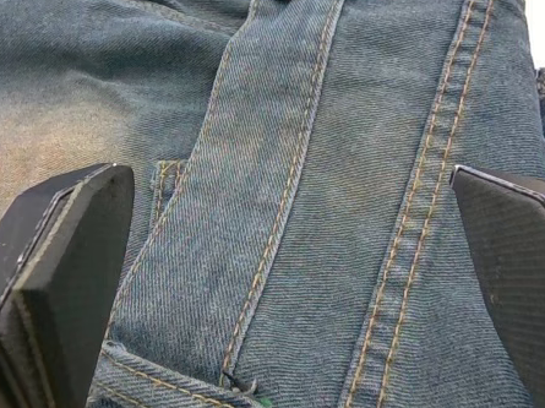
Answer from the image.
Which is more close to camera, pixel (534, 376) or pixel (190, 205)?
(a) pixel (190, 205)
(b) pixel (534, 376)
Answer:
b
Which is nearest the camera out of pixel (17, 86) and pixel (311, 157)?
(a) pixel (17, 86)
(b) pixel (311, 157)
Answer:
b
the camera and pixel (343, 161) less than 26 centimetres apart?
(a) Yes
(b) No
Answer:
a
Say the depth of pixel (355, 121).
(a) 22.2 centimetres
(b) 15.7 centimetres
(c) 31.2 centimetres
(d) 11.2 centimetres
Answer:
b
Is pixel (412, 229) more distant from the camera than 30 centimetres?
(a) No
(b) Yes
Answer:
a
